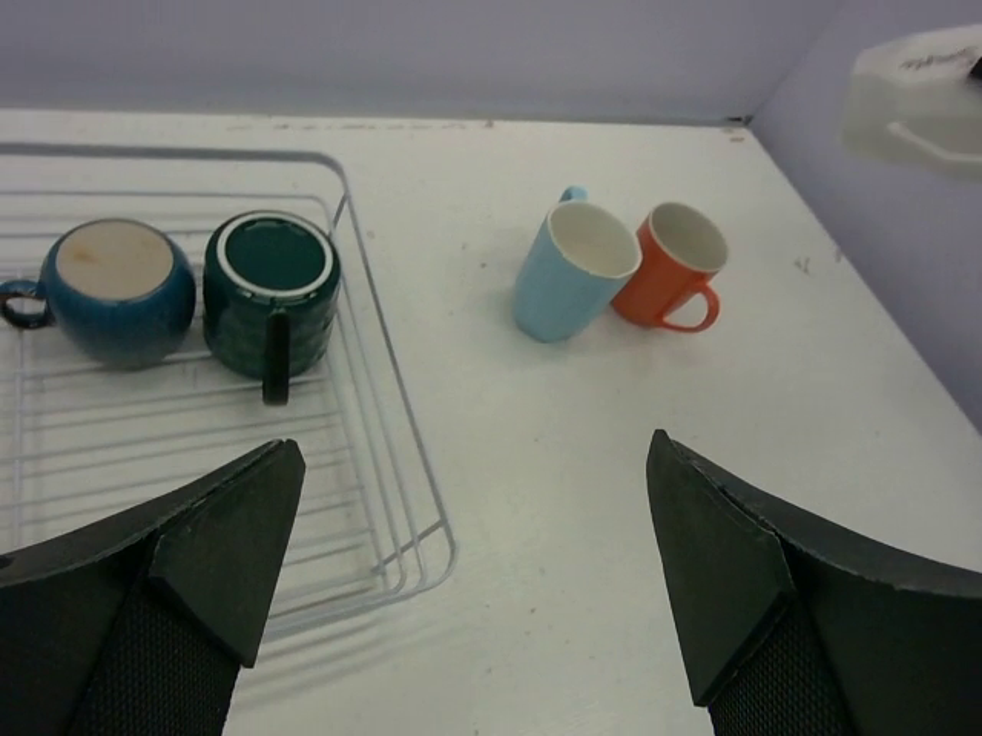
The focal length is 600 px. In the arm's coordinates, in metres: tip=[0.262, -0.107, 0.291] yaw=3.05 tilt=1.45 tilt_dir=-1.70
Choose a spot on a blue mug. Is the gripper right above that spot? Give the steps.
Blue mug: at (114, 284)
Going straight down, the gripper lands at: (345, 657)
Error right in the picture ≈ -0.169 m
Error up in the picture ≈ 0.177 m
Picture right, in the arm's axes = (cos(yaw), sin(yaw)) = (cos(3.05), sin(3.05)) = (-0.996, 0.091)
Picture up, in the arm's axes = (-sin(yaw), cos(yaw)) = (-0.091, -0.996)
Move = error right × picture right + error up × picture up = -0.169 × (-0.996, 0.091) + 0.177 × (-0.091, -0.996) = (0.152, -0.192) m
Target = tip + move = (0.262, -0.107) + (0.152, -0.192) = (0.414, -0.299) m
Length of the move = √(0.152² + (-0.192)²) = 0.245 m
Lined up (within 0.02 m)? 0.245 ≥ 0.02, so no
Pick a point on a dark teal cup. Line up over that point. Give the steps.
Dark teal cup: at (270, 261)
Going straight down, the gripper lands at: (345, 657)
Error right in the picture ≈ -0.086 m
Error up in the picture ≈ 0.203 m
Picture right, in the arm's axes = (cos(yaw), sin(yaw)) = (cos(3.05), sin(3.05)) = (-0.996, 0.091)
Picture up, in the arm's axes = (-sin(yaw), cos(yaw)) = (-0.091, -0.996)
Move = error right × picture right + error up × picture up = -0.086 × (-0.996, 0.091) + 0.203 × (-0.091, -0.996) = (0.067, -0.210) m
Target = tip + move = (0.262, -0.107) + (0.067, -0.210) = (0.329, -0.317) m
Length of the move = √(0.067² + (-0.210)²) = 0.220 m
Lined up before the move (within 0.02 m)? 0.220 ≥ 0.02, so no
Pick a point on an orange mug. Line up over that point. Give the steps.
Orange mug: at (672, 275)
Going straight down, the gripper lands at: (345, 657)
Error right in the picture ≈ 0.229 m
Error up in the picture ≈ 0.303 m
Picture right, in the arm's axes = (cos(yaw), sin(yaw)) = (cos(3.05), sin(3.05)) = (-0.996, 0.091)
Picture up, in the arm's axes = (-sin(yaw), cos(yaw)) = (-0.091, -0.996)
Move = error right × picture right + error up × picture up = 0.229 × (-0.996, 0.091) + 0.303 × (-0.091, -0.996) = (-0.256, -0.281) m
Target = tip + move = (0.262, -0.107) + (-0.256, -0.281) = (0.006, -0.388) m
Length of the move = √((-0.256)² + (-0.281)²) = 0.380 m
Lined up before the move (within 0.02 m)? 0.380 ≥ 0.02, so no
